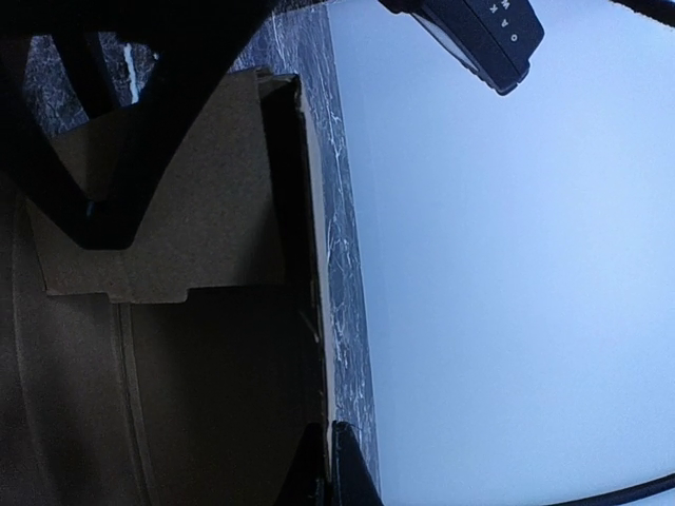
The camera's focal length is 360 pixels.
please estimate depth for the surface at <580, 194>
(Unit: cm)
It's about 55.0 centimeters away.
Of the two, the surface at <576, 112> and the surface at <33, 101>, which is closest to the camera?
The surface at <33, 101>, I think.
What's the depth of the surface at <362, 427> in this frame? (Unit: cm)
The surface at <362, 427> sits about 53.9 centimeters away.
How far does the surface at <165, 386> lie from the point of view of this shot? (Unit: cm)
13.4 centimeters.
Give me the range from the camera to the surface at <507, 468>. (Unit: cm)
Approximately 62.1 centimeters.
